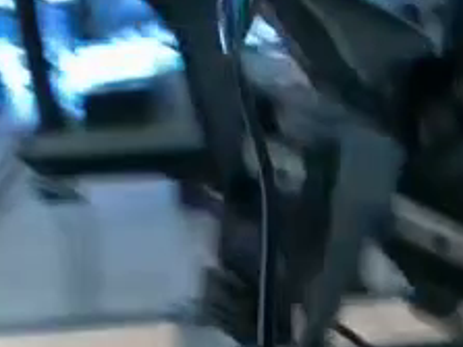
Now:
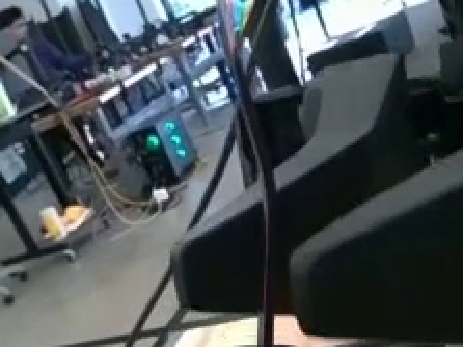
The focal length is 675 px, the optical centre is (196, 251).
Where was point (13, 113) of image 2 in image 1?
out of view
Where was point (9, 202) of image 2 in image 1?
out of view
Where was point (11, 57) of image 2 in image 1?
out of view
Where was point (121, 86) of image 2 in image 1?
out of view
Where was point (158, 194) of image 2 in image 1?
out of view
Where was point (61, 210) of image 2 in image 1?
out of view
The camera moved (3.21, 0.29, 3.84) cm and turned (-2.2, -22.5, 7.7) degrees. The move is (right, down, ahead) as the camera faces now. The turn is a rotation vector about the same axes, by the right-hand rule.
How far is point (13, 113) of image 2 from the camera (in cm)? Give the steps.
Same point in image 1: out of view, so can't triangulate
Depth: about 430.6 cm
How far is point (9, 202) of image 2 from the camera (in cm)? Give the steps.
Same point in image 1: out of view, so can't triangulate
Depth: about 433.3 cm
